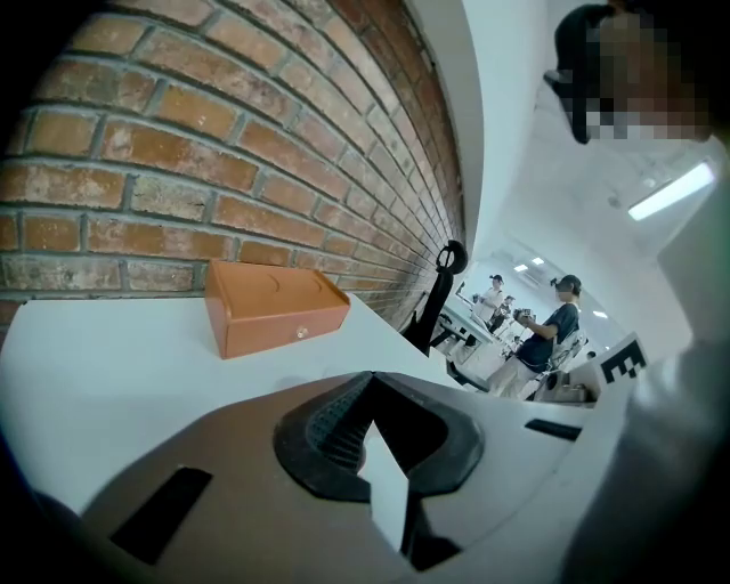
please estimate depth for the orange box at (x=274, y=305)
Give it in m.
It's about 0.237 m away.
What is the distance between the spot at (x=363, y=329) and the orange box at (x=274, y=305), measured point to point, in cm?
Roughly 25.9 cm in a straight line.
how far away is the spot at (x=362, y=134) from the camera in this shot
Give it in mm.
281 mm from the camera.
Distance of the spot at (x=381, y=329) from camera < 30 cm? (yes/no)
no
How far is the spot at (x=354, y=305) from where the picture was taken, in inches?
21.6 in, roughly.
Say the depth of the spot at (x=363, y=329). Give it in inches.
I'd estimate 17.6 in.
